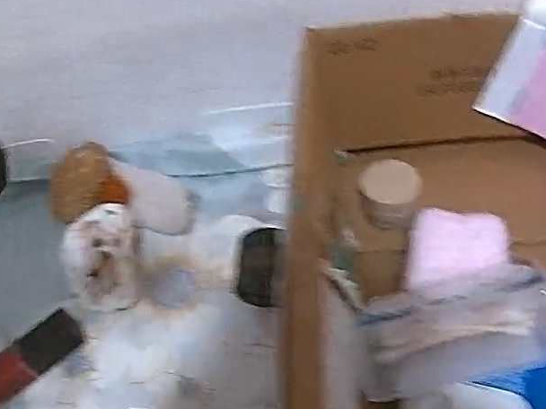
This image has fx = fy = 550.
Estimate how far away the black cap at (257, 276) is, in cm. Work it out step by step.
Real span ≈ 4.4 cm
Edges: (255, 305), (261, 227)
Span in the image = sqrt((261 - 255)^2 + (305 - 227)^2) = 78 px
Distance from the camera = focal length * real span / span in the image = 550 * 4.4 / 78 = 31.0 cm
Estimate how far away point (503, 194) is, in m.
0.318
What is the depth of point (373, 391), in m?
0.228
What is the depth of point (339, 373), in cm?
20.9
